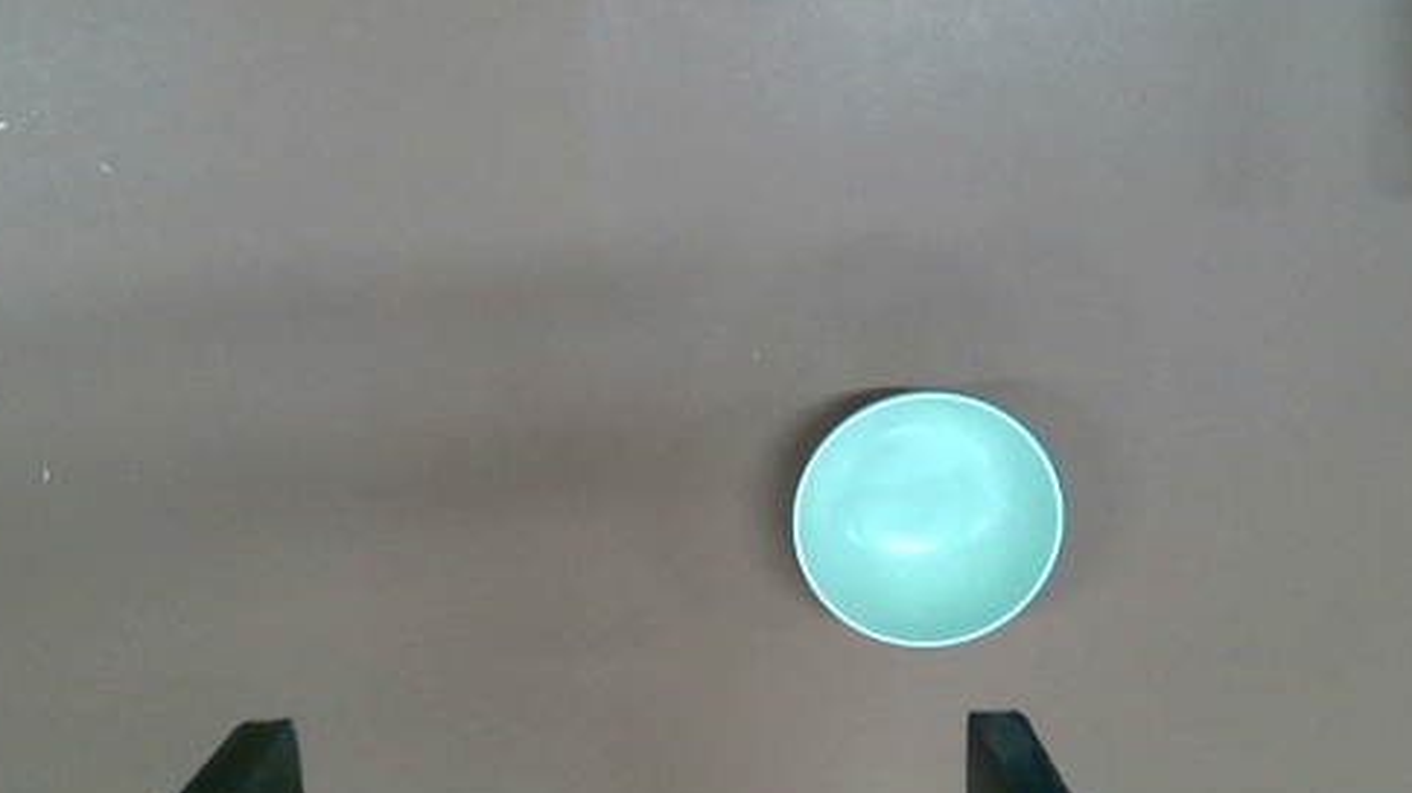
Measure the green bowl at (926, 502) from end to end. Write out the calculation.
Actual span ~ 13.6 cm
Opposite edges: (835, 612), (1020, 427)
Span in the image = sqrt((1020 - 835)**2 + (612 - 427)**2) = 262 px
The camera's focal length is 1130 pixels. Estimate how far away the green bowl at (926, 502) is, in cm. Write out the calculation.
Depth = focal length * actual span / span in the image = 1130 * 13.6 / 262 = 58.7 cm
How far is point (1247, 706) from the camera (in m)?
0.63
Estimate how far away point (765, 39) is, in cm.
57.4
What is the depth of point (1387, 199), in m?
0.58
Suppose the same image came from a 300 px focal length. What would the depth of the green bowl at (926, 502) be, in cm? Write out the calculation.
Depth = focal length * actual span / span in the image = 300 * 13.6 / 262 = 15.6 cm
